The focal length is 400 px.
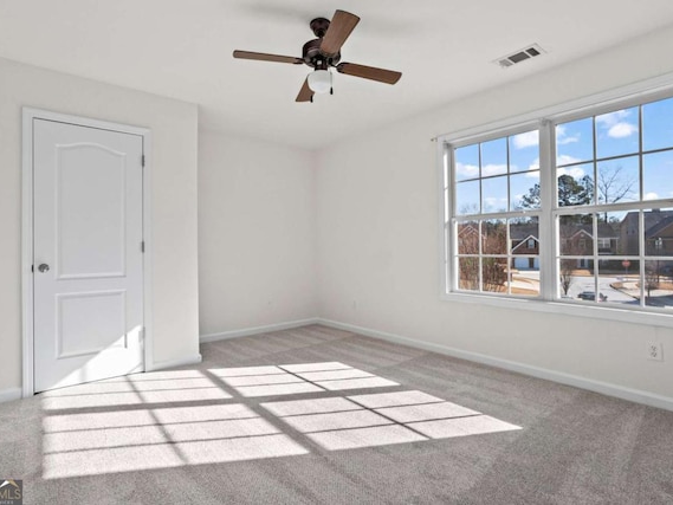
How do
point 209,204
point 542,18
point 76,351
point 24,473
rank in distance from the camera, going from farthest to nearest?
point 209,204
point 76,351
point 542,18
point 24,473

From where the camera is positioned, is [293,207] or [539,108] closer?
[539,108]

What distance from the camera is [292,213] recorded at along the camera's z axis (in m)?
5.63

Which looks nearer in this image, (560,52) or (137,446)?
(137,446)

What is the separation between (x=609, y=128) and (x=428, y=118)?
1663 mm

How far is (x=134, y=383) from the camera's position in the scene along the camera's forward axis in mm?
3320

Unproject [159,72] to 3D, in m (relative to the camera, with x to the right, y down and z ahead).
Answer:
(-1.45, -1.47, 3.22)

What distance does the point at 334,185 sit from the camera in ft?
18.2

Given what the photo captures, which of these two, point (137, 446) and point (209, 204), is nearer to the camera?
point (137, 446)

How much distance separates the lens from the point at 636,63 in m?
2.90

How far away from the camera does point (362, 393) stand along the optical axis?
3.13 meters

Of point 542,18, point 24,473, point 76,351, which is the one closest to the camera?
point 24,473

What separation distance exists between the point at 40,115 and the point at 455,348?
4222 millimetres

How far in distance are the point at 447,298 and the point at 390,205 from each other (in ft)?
4.26

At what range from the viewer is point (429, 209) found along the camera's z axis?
4292 millimetres

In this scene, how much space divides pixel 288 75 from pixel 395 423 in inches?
111

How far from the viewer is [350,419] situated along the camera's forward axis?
2664 millimetres

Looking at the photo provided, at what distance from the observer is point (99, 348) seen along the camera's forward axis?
3384 millimetres

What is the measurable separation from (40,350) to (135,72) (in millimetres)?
2357

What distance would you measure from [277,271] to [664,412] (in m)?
4.15

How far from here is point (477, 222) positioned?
4.05 m

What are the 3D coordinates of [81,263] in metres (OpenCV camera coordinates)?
(-2.14, 0.09, 3.27)

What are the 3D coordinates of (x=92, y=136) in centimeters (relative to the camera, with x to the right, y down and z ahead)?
(-208, -99, 333)
